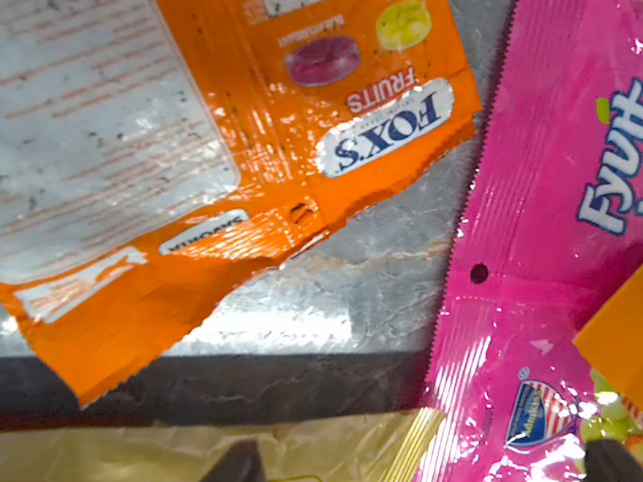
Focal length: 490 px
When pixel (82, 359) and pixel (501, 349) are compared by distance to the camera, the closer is pixel (82, 359).
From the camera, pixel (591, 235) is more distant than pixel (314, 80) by 0.06 metres.
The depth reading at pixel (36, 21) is 0.10 metres.
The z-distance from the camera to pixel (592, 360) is 0.16 metres.
